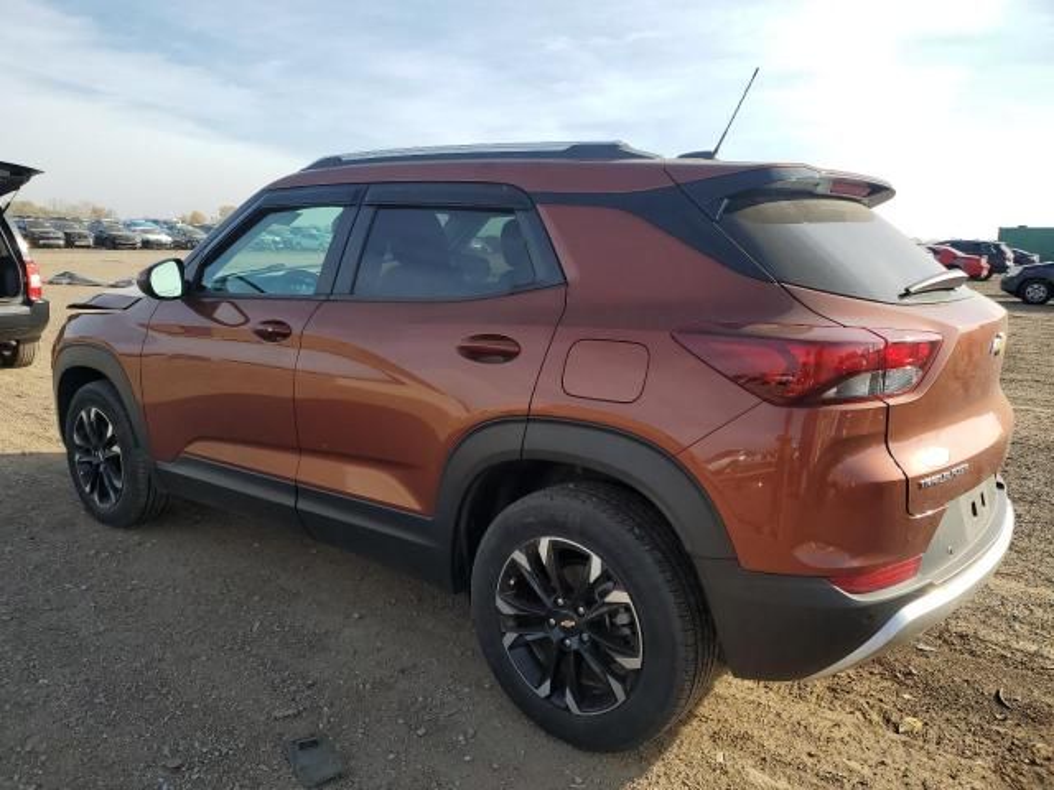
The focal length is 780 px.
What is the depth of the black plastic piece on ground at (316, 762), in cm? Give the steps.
Opposite edges: (305, 736), (326, 785)
Physical span ~ 16.2 cm
Span in the image = sqrt((326 - 305)**2 + (785 - 736)**2) = 53 px
Distance from the camera = focal length * physical span / span in the image = 780 * 16.2 / 53 = 238.4 cm
